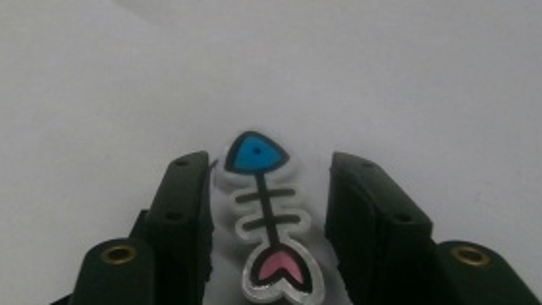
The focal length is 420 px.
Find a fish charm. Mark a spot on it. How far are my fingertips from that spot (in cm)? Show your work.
Where the fingertips would meet: pixel (269, 199), depth ≈ 11.2 cm
Fish charm: pixel (280, 271), depth ≈ 9.4 cm
Forward = object depth - fingertip depth = 9.4 - 11.2 = -1.8 cm
Right of the fingertips ≈ 0.1 cm
Down from the fingertips ≈ 1.5 cm
Total distance = √(forward² + right² + down²) = √((-1.8)² + 0.1² + 1.5²) = 2.3 cm
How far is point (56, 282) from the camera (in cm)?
10.4
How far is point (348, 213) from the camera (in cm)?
8.4
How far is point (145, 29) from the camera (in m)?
0.148
